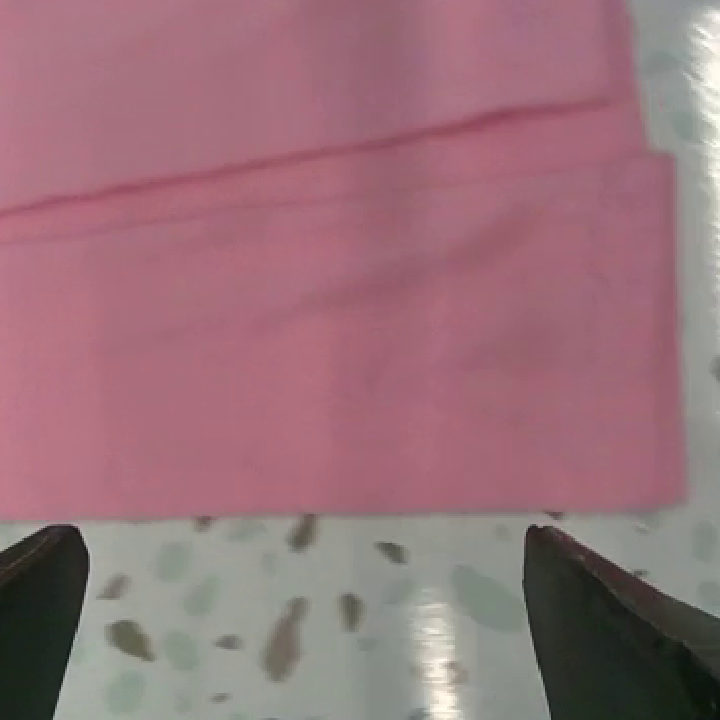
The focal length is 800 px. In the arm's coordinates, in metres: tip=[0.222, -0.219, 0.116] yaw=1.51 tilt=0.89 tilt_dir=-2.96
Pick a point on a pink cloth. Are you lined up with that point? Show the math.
Pink cloth: at (84, 217)
Going straight down, the gripper lands at: (418, 490)
Error right in the image ≈ -0.127 m
Error up in the image ≈ 0.099 m
Image right, in the arm's axes = (cos(yaw), sin(yaw)) = (cos(1.51), sin(1.51)) = (0.061, 0.998)
Image up, in the arm's axes = (-sin(yaw), cos(yaw)) = (-0.998, 0.061)
Move = error right × image right + error up × image up = -0.127 × (0.061, 0.998) + 0.099 × (-0.998, 0.061) = (-0.107, -0.121) m
New position = tip + move = (0.222, -0.219) + (-0.107, -0.121) = (0.115, -0.340) m
Length of the move = √((-0.107)² + (-0.121)²) = 0.162 m
Lined up (within 0.02 m)? 0.162 ≥ 0.02, so no
